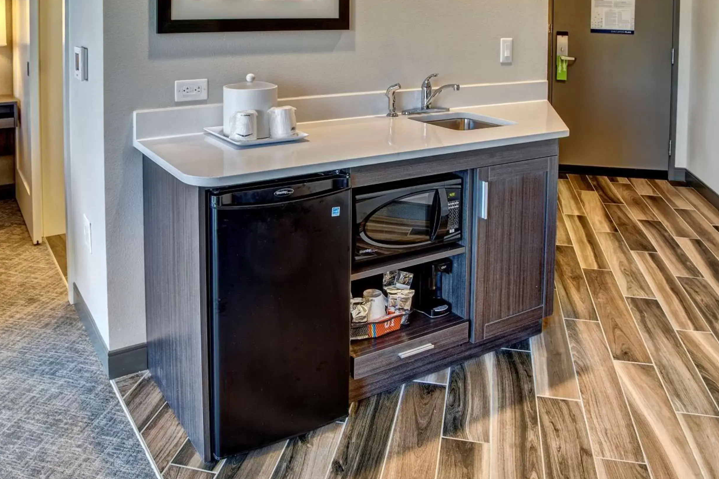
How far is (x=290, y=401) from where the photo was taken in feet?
7.34

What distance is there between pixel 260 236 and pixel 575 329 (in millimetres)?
1625

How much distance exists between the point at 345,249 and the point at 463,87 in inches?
49.9

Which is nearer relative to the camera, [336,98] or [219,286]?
[219,286]

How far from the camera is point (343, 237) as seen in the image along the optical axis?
7.30 feet

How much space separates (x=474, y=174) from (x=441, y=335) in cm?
58

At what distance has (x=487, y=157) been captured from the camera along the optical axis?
2614mm

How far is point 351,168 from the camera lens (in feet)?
7.40

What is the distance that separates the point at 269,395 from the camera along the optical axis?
7.18 feet

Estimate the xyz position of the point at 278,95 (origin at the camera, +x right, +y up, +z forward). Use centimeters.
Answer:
(-29, 52, 272)

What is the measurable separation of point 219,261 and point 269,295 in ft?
0.62

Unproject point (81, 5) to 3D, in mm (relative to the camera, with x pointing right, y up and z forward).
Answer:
(-968, 814, 2580)

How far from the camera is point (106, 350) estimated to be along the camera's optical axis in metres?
2.63

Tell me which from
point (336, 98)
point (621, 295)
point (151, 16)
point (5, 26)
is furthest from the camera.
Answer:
point (5, 26)

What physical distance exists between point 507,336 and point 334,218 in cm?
106

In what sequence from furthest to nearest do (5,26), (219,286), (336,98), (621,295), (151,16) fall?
(5,26), (621,295), (336,98), (151,16), (219,286)

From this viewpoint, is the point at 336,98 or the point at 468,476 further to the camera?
the point at 336,98

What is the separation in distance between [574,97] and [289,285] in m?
4.23

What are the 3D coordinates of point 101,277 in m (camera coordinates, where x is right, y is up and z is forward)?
(-0.91, -0.13, 2.62)

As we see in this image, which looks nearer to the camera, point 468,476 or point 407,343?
point 468,476

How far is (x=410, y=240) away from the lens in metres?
2.57

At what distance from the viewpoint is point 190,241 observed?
205 cm

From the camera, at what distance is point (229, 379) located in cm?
210
